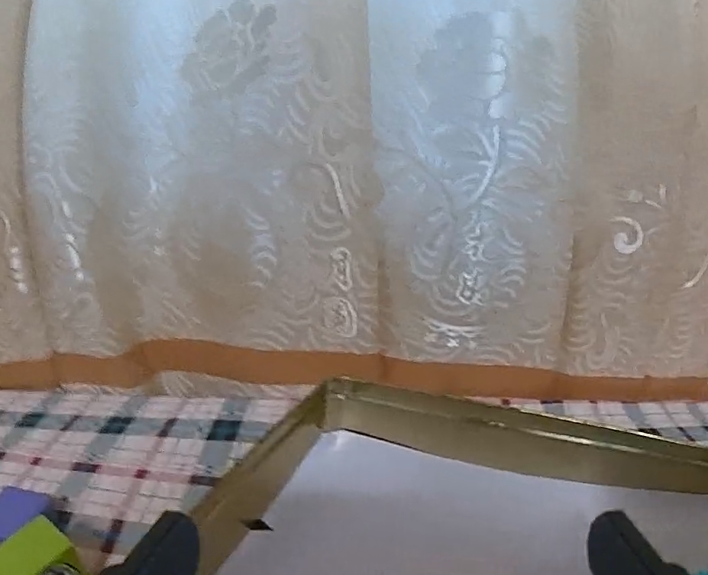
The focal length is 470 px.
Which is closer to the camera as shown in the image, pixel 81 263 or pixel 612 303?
pixel 81 263

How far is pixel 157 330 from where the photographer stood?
36.6cm

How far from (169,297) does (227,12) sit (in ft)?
0.74

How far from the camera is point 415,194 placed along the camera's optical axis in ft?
1.08

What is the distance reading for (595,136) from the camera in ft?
1.06

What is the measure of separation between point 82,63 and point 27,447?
280 mm

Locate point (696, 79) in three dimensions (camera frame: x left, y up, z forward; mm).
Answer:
(-272, 194, 286)

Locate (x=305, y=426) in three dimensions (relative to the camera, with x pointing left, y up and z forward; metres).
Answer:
(0.029, -0.079, 0.261)

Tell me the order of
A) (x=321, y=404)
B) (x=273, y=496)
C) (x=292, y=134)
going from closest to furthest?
1. (x=273, y=496)
2. (x=321, y=404)
3. (x=292, y=134)

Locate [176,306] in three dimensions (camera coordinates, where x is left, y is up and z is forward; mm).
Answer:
(143, -11, 361)

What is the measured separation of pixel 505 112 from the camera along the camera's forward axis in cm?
29.9

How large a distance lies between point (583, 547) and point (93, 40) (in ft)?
1.53

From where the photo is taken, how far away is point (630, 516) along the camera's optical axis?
21.4 centimetres

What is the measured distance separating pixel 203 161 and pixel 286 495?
0.789ft

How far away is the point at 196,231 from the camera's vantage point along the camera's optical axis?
13.54 inches

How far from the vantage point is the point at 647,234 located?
1.089ft

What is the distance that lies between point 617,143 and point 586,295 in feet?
0.43

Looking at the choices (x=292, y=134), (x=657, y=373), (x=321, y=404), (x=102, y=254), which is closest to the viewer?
(x=321, y=404)

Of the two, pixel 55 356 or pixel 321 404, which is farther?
pixel 55 356

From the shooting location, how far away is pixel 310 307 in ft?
1.14

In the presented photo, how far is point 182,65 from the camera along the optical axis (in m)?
0.32

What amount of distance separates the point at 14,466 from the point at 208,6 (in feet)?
1.16
